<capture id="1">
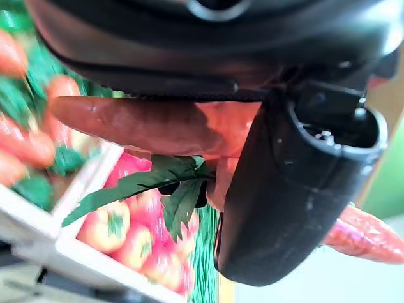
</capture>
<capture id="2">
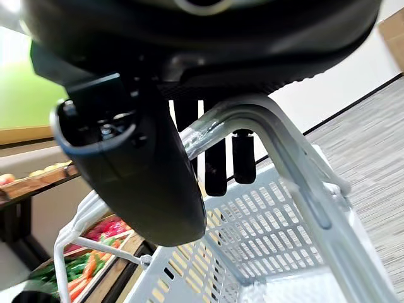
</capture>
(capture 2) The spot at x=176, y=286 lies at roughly 292 mm from the camera.
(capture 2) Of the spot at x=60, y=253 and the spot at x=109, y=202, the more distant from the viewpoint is the spot at x=60, y=253.
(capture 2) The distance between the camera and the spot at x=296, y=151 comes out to 76 mm.
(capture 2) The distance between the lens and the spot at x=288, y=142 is 76 mm.
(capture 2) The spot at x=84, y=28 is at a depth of 43 mm.
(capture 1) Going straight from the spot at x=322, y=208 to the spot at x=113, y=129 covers 85 mm.
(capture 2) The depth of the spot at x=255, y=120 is 75 mm.
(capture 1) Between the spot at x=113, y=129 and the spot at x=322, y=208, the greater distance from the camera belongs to the spot at x=113, y=129.
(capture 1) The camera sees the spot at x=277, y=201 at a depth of 60 mm.
